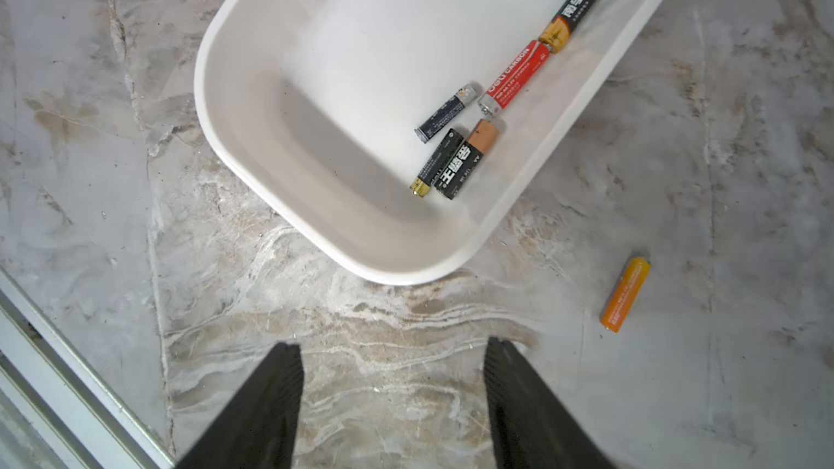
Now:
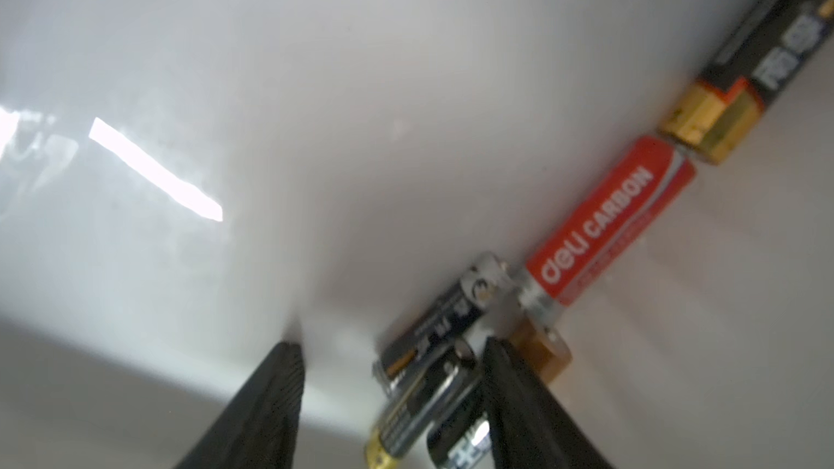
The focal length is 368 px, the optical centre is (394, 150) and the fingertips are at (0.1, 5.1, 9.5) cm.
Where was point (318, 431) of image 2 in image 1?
[393, 179]
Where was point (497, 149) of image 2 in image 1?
[473, 43]
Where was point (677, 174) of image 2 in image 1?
[542, 50]
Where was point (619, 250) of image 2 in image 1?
[523, 83]
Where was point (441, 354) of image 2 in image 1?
[448, 130]
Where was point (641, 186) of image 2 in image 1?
[529, 55]
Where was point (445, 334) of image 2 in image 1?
[449, 119]
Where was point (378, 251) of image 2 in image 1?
[423, 83]
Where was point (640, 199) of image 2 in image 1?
[529, 61]
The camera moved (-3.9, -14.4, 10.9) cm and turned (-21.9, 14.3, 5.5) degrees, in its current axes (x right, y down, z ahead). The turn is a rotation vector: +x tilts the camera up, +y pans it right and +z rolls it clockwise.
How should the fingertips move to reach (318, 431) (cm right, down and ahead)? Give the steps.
In image 1: (393, 179)
Lens distortion: small
With the camera's turn undone = (393, 179) rotated by (21.9, -14.3, -5.5) degrees = (292, 37)
Shift in y = 37 - 431 = -394 px
Pixels from centre = 37 - 150 = -113 px
Depth = (focal length * move down - pixels from centre * move ahead) / shift = (368 * (-14.4) - (-113) * 10.9) / (-394) = (-5299.2 - (-1231.7)) / (-394) = -4067.5 / (-394) = 10.3 cm
Right of the camera ~ -2.1 cm
Down from the camera ~ 7.3 cm
Offset = (right, down, depth) - fingertips = (-2.1, 7.3, 10.3) - (0.1, 5.1, 9.5) = (-2.2, 2.2, 0.8) cm
Is that point where the fingertips would close? no
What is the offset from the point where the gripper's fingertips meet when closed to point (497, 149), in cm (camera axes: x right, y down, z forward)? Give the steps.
In image 1: (473, 43)
Lens distortion: small, but non-square pixels can throw off triangulation
Estimated depth ~ 8.3 cm
Right of the camera = (x - centre x) * depth / focal length = (497 - 394) * 8.3 / 368 = 2.3 cm
Down from the camera = (y - centre y) * depth / focal length = (149 - 150) * 8.3 / 368 = 0.0 cm
Offset = (right, down, depth) - fingertips = (2.3, 0.0, 8.3) - (0.1, 5.1, 9.5) = (2.2, -5.1, -1.2) cm
Is that point where the fingertips would close? no
